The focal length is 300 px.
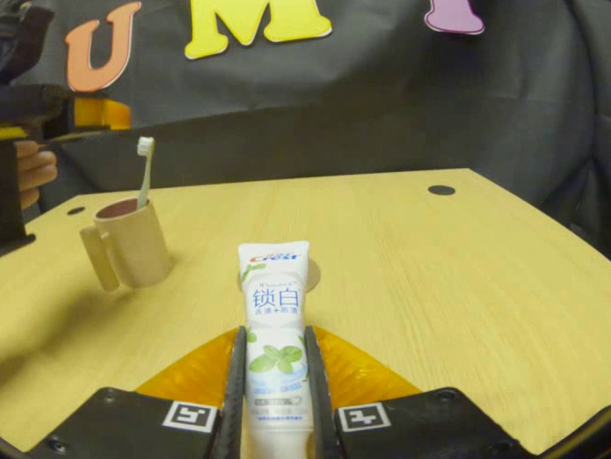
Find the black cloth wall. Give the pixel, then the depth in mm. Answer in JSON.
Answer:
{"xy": [389, 94], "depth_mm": 522}

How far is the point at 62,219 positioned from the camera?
50.3 centimetres

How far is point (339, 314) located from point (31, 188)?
299mm

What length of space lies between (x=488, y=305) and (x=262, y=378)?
0.737 ft

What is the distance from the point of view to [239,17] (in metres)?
0.469

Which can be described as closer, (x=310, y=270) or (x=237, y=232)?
(x=310, y=270)

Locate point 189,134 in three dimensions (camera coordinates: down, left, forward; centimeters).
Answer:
(-23.9, 26.1, 59.1)

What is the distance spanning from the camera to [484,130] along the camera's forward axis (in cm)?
52.8

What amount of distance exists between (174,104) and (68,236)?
0.402 metres

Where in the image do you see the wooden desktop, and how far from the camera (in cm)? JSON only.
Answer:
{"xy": [444, 286], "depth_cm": 26.7}

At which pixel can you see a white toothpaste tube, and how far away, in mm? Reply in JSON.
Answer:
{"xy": [274, 304], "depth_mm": 140}

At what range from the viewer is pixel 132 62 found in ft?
1.704

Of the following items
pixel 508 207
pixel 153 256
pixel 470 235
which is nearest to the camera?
pixel 153 256

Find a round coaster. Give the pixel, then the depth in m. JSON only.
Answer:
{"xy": [316, 273], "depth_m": 0.313}

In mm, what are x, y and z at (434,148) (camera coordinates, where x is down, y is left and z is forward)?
(-193, -287, 576)

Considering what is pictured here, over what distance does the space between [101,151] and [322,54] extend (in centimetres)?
62.7

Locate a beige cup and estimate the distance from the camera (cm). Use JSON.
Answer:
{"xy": [131, 242], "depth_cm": 27.6}

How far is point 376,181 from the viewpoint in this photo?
0.570 meters

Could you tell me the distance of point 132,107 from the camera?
22.24 inches

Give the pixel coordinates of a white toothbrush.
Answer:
[147,147]

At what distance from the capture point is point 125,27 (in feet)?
1.569

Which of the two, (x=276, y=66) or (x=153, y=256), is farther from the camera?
(x=276, y=66)

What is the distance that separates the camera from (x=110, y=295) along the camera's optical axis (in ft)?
0.912
